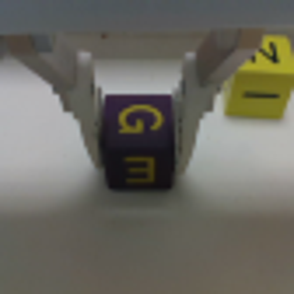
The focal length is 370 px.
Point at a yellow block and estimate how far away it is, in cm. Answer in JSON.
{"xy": [260, 85], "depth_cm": 20.7}
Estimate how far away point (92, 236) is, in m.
0.173
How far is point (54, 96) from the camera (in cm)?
23.4
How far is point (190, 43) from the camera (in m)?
0.270
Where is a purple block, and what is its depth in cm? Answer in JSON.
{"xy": [145, 145], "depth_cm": 17.1}
